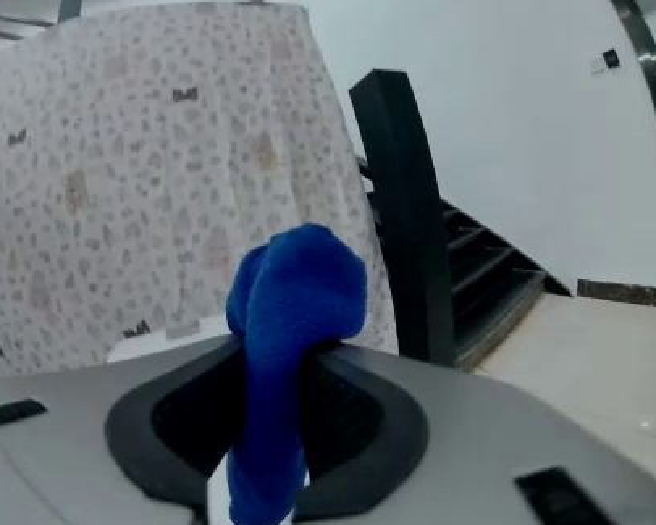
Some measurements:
sensor-to-surface at 296,189 distance:
30.6 inches
nearer item, the surface at 50,235 vs the surface at 349,172:
the surface at 50,235
blue cloth position in the image:
290,338
